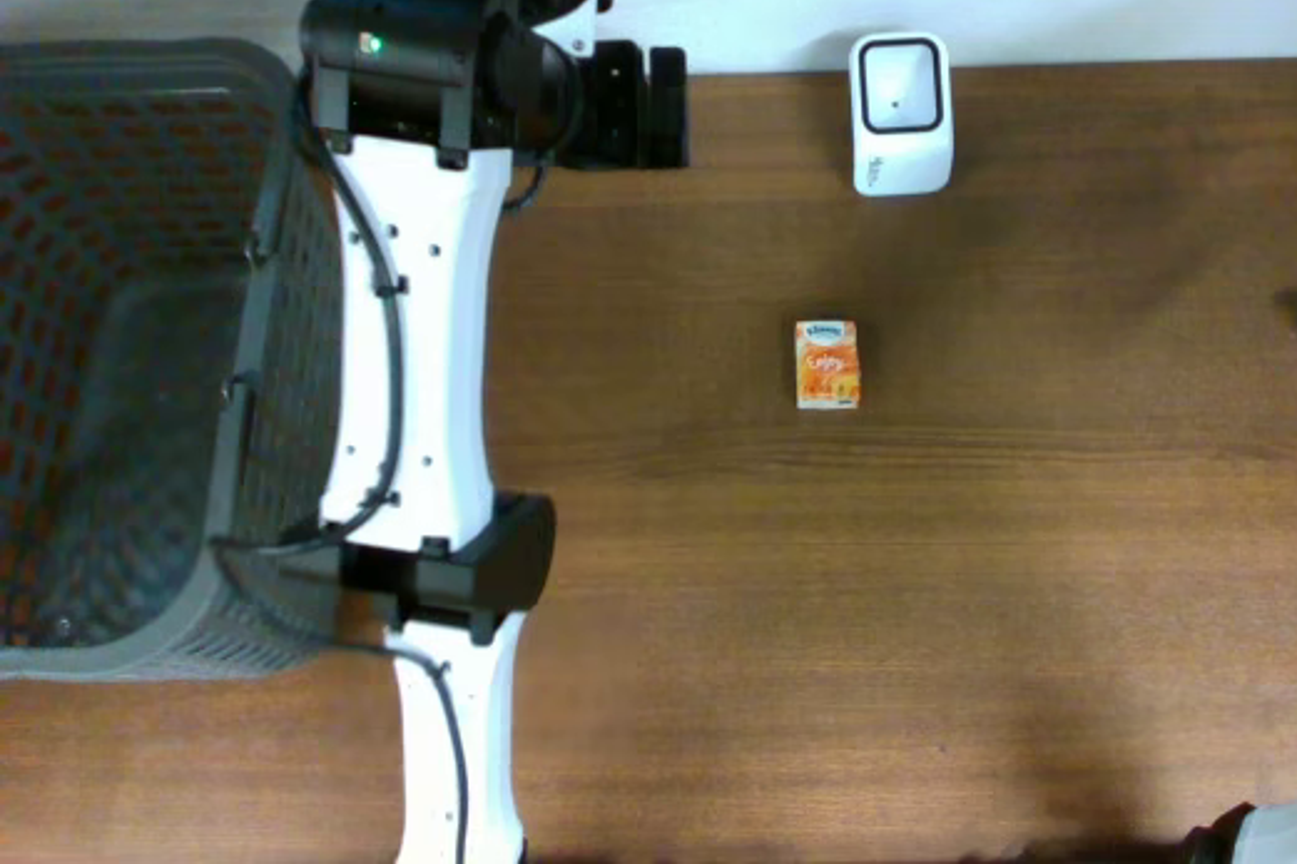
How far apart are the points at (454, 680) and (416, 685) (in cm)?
2.3
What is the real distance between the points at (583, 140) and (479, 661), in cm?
28.7
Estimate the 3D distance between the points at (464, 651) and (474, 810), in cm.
10.9
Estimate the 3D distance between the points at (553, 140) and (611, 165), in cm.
4.6
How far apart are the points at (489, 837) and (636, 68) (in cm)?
44.5
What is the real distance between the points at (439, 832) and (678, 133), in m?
0.420
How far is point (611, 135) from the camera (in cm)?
63.1
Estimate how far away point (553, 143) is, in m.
0.604
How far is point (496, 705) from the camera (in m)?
0.637
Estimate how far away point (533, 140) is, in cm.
58.4
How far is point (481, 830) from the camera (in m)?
0.649
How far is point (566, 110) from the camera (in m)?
0.587
